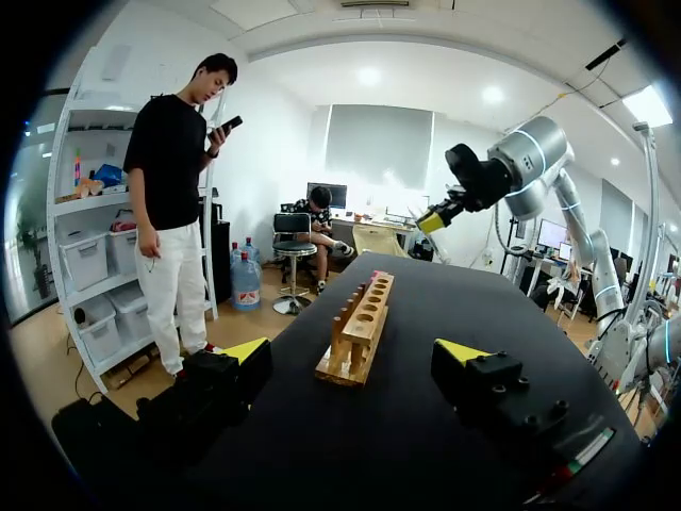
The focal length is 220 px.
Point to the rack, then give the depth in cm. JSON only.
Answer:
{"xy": [360, 326], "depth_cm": 26.2}

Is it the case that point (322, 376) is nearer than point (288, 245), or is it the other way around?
point (322, 376)

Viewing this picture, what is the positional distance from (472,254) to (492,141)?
1670mm

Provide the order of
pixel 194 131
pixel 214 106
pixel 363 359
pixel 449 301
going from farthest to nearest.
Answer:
pixel 214 106 → pixel 194 131 → pixel 449 301 → pixel 363 359

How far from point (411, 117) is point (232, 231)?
2687 millimetres

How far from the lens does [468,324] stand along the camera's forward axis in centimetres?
45.3

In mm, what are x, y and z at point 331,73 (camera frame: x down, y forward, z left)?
(-2034, 1822, 213)

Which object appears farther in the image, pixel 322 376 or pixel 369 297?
pixel 369 297

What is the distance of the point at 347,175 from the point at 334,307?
283.3cm

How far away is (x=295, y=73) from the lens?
5.927ft

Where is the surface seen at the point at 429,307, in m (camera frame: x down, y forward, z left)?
(0.118, 0.528, -0.196)

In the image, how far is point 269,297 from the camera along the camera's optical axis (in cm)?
205.8

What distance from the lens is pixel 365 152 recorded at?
285.1 cm

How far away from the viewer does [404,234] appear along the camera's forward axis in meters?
2.434

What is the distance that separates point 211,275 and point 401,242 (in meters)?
1.961

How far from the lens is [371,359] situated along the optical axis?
0.316m

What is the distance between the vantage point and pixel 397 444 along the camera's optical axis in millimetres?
173

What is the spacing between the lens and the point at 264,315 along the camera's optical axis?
5.686 feet
